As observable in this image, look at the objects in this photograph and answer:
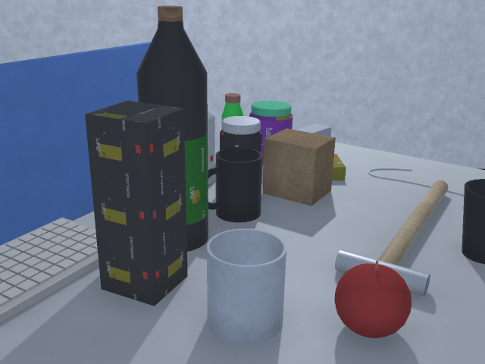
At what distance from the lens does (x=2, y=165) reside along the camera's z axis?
1.056 meters

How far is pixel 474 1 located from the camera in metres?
3.422

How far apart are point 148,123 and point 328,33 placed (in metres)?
3.088

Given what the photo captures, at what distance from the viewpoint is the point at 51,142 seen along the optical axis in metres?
1.144

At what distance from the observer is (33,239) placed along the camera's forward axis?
0.716 meters

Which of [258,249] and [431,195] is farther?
[431,195]

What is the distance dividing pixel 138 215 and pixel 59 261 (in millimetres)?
159

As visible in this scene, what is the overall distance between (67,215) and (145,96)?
65.9 cm

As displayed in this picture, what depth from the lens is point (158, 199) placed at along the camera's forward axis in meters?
0.576

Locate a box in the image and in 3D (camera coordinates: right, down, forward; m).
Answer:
(298,165), at (0.089, -0.026, 0.864)

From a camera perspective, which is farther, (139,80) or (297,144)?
(297,144)

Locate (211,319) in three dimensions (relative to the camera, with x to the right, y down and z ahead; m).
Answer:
(-0.033, 0.143, 0.563)

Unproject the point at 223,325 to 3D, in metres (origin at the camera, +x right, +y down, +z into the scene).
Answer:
(-0.020, 0.146, 0.549)

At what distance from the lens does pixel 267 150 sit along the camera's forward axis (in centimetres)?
88.6

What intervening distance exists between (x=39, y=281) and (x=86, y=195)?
2.167 ft

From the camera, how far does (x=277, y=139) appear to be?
2.892ft

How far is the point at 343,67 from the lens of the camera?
3.512 metres

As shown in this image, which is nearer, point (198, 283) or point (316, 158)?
point (198, 283)
